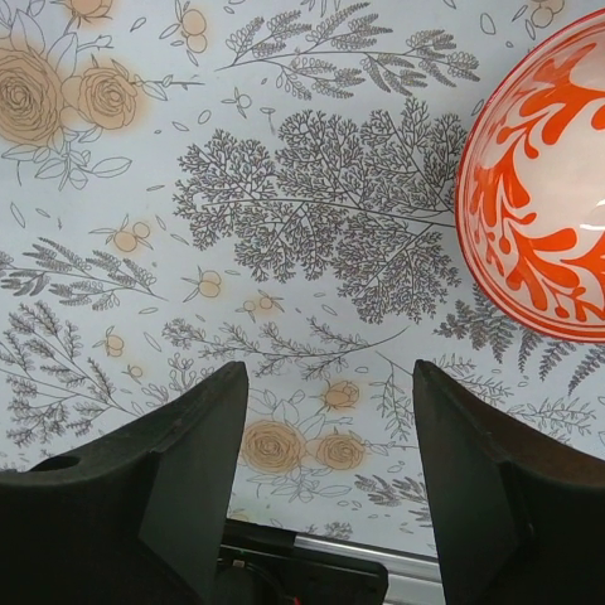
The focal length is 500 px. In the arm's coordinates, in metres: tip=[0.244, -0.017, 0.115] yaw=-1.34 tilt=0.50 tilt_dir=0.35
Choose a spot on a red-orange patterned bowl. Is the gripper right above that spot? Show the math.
Red-orange patterned bowl: pixel (598, 183)
Going straight down, the gripper lands at: (345, 268)
Offset right in the picture ≈ 0.106 m
Offset up in the picture ≈ 0.046 m
Picture right, in the arm's axes = (cos(yaw), sin(yaw)) = (cos(-1.34), sin(-1.34)) = (0.229, -0.973)
Picture up, in the arm's axes = (-sin(yaw), cos(yaw)) = (0.973, 0.229)
Move = offset right * picture right + offset up * picture up = 0.106 * (0.229, -0.973) + 0.046 * (0.973, 0.229) = (0.069, -0.093) m
New position = tip + move = (0.244, -0.017) + (0.069, -0.093) = (0.313, -0.110) m
Distance to move = sqrt(0.069^2 + (-0.093)^2) = 0.116 m
Lined up (within 0.02 m)? 0.116 >= 0.02, so no
